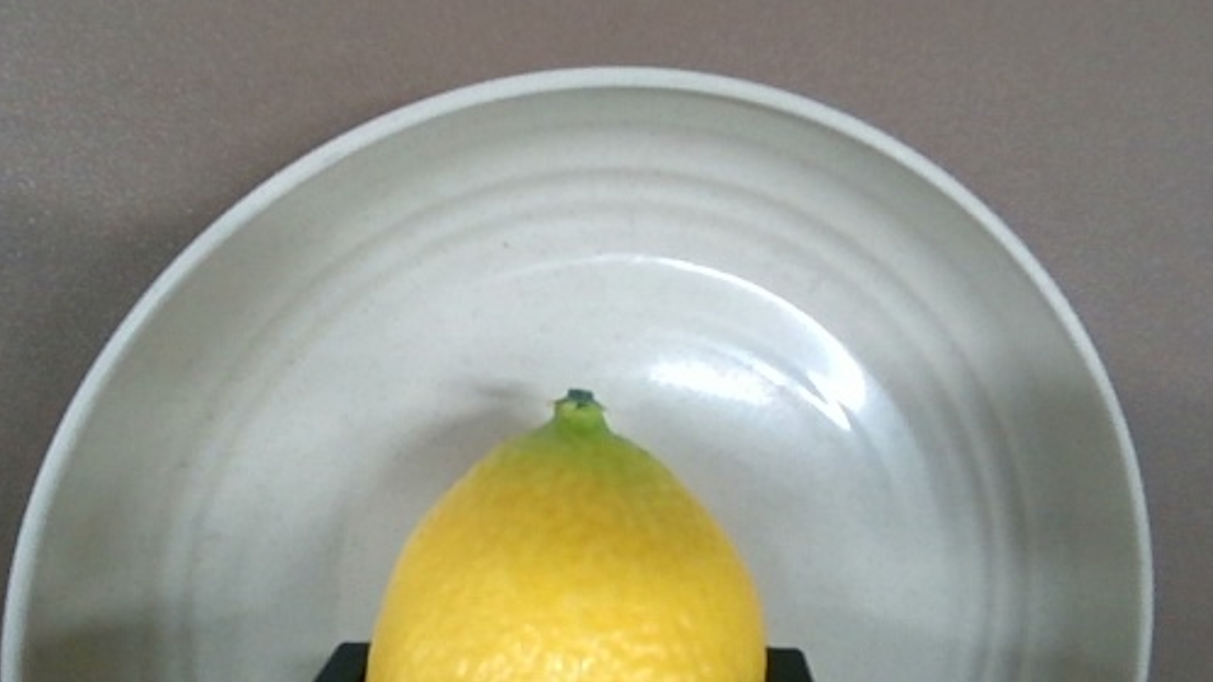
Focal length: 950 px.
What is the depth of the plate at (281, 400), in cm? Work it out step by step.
Actual size ≈ 18.0 cm
Opposite edges: (58, 431), (1132, 449)
Apparent size = √((1132 - 58)² + (449 - 431)²) = 1074 px
Depth = focal length · actual size / apparent size = 950 · 18.0 / 1074 = 15.9 cm
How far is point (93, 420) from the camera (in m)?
0.139
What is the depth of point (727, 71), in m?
0.179
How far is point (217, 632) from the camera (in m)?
0.158
